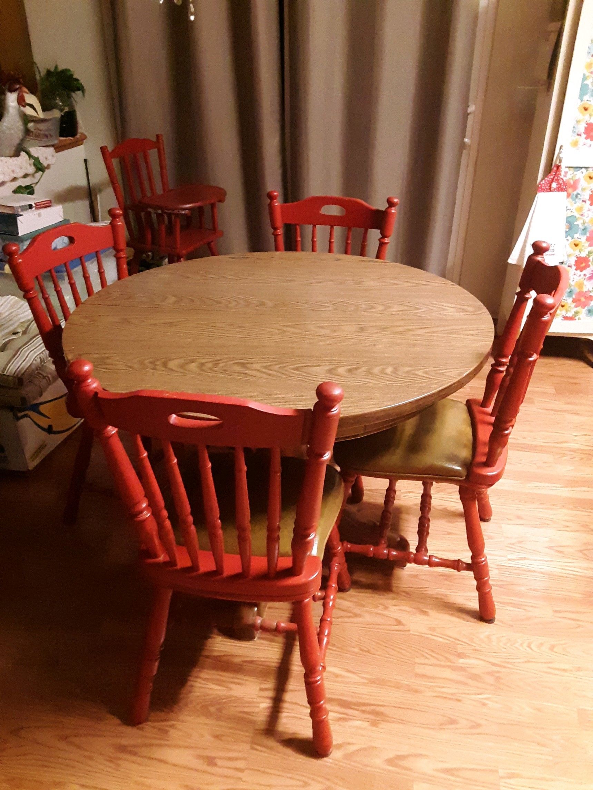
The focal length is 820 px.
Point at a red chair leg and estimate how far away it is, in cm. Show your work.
Location: (313, 675)
Opposite edges: (302, 601), (326, 756)
Size in pixels = sqrt((326 - 302)^2 + (756 - 601)^2) = 157 px
True size: about 33.9 cm
Distance = focal length * true size / size in pixels = 820 * 33.9 / 157 = 177.1 cm
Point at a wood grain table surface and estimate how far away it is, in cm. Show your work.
Location: (287, 334)
Opposite edges: (66, 325), (489, 340)
Size in pixels = sqrt((489 - 66)^2 + (340 - 325)^2) = 423 px
True size: about 98.5 cm
Distance = focal length * true size / size in pixels = 820 * 98.5 / 423 = 190.9 cm
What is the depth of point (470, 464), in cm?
194.3
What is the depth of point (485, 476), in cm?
191.4
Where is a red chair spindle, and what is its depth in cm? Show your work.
Location: (315, 472)
Opposite edges: (296, 574), (331, 383)
Size in pixels = sqrt((331 - 296)^2 + (574 - 383)^2) = 194 px
True size: about 34.1 cm
Distance = focal length * true size / size in pixels = 820 * 34.1 / 194 = 144.1 cm
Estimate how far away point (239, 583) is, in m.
1.64
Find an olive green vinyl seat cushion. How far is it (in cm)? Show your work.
Location: (255, 500)
Opposite edges: (170, 494), (341, 506)
Size in pixels = sqrt((341 - 170)^2 + (506 - 494)^2) = 171 px
True size: about 38.9 cm
Distance = focal length * true size / size in pixels = 820 * 38.9 / 171 = 186.5 cm
